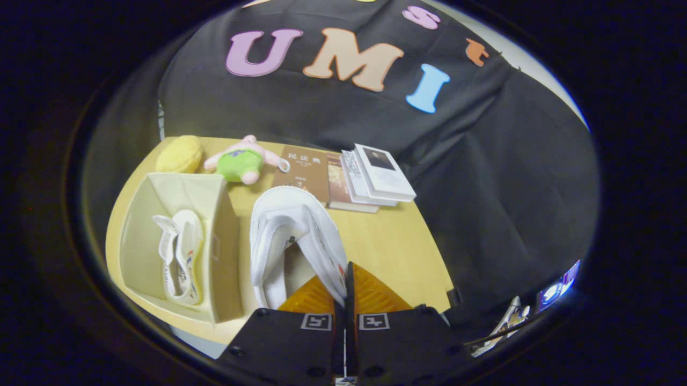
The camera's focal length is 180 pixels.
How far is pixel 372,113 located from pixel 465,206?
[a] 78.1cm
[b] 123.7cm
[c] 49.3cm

a

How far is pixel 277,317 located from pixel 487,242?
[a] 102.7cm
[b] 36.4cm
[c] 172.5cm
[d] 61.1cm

a

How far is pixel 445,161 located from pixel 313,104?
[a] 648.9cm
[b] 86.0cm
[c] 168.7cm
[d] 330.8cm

b

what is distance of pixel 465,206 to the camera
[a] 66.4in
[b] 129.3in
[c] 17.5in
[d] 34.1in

d

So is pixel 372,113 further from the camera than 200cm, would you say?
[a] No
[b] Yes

a

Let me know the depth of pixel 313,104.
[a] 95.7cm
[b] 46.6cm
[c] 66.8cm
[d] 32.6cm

c

